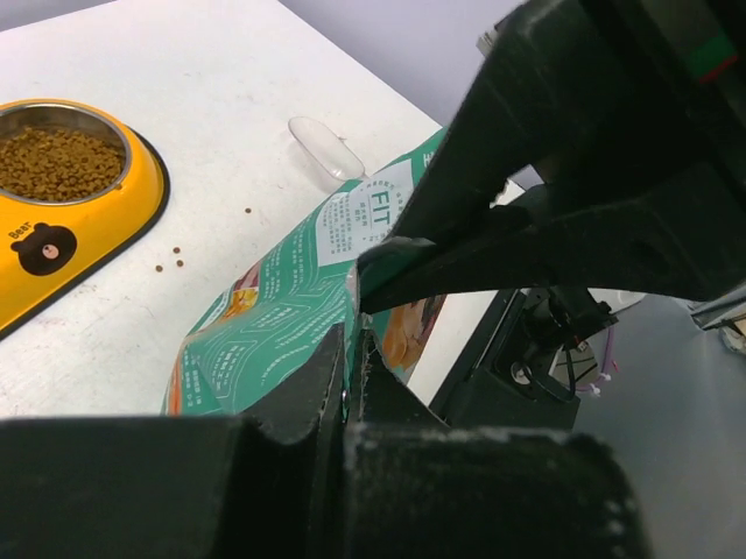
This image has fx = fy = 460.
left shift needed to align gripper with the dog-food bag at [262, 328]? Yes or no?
yes

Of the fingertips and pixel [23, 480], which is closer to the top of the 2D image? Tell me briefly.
The fingertips are closer to the top edge than pixel [23, 480].

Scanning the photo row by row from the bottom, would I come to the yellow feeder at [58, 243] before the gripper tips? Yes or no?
No.

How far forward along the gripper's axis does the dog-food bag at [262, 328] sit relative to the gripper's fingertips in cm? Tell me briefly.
6.2 centimeters in the pointing direction.

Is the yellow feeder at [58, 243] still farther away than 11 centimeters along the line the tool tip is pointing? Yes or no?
yes

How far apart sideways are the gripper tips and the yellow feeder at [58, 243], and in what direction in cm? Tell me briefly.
That's 29.1 centimeters left.

